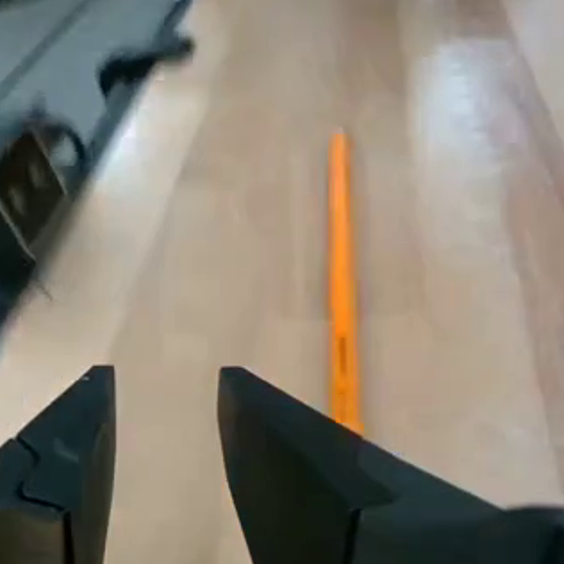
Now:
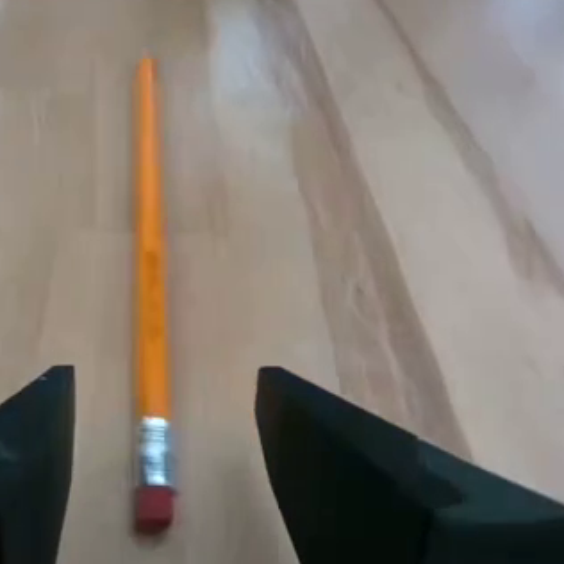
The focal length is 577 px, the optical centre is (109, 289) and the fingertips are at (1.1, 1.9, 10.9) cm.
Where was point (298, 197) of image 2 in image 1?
[510, 260]
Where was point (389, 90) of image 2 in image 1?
out of view
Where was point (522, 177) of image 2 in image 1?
out of view
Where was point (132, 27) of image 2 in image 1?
[328, 102]
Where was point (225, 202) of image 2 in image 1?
[422, 276]
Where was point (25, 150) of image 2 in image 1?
[230, 243]
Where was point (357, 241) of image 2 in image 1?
out of view
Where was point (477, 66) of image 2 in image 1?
out of view
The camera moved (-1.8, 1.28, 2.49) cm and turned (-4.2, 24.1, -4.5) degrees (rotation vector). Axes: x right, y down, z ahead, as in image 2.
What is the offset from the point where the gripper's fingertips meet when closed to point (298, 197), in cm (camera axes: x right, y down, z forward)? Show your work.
Match in image 1: (510, 260)
Lens distortion: small
Corrected for the turn = (510, 260) rotated by (4.2, -24.1, 4.5) degrees = (221, 243)
Shift in x = 221 - 298 = -77 px
Pixels from centre = 221 - 109 = 112 px
Depth = (focal length × move right - pixels from centre × move ahead) / shift = (577 × (-1.8) - 112 × 2.49) / (-77) = (-1038.6 - 278.88) / (-77) = -1317.48 / (-77) = 17.1 cm
Right of the camera = (x - centre x) × depth / focal length = (298 - 109) × 17.1 / 577 = 5.6 cm
Down from the camera = (y - centre y) × depth / focal length = (197 - 289) × 17.1 / 577 = -2.7 cm
Offset = (right, down, depth) - fingertips = (5.6, -2.7, 17.1) - (1.1, 1.9, 10.9) = (4.5, -4.6, 6.2) cm
Would the fingertips close on that exact spot? no
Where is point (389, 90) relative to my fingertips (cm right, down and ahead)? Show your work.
Match in image 1: out of view, so can't triangulate
Depth ≈ 23.1 cm
Right of the camera ≈ 11.3 cm
Down from the camera ≈ -8.1 cm
Offset = (right, down, depth) - fingertips = (11.3, -8.1, 23.1) - (1.1, 1.9, 10.9) = (10.2, -10.0, 12.2) cm
Would the fingertips close on that exact spot? no
